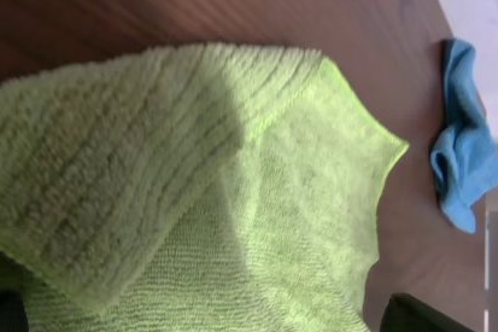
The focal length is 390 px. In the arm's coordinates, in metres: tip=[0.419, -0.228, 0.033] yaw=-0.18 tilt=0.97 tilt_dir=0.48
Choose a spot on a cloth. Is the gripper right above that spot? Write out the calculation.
Cloth: at (144, 188)
Where the gripper would land: (125, 292)
Offset right in the image ≈ 0.005 m
Offset up in the image ≈ 0.029 m
Image right, in the arm's axes = (cos(yaw), sin(yaw)) = (cos(-0.18), sin(-0.18)) = (0.984, -0.179)
Image up, in the arm's axes = (-sin(yaw), cos(yaw)) = (0.179, 0.984)
Move = offset right × image right + offset up × image up = 0.005 × (0.984, -0.179) + 0.029 × (0.179, 0.984) = (0.010, 0.028) m
Target = tip + move = (0.419, -0.228) + (0.010, 0.028) = (0.429, -0.200) m
Length of the move = √(0.010² + 0.028²) = 0.030 m
Lined up (within 0.02 m)? 0.030 ≥ 0.02, so no
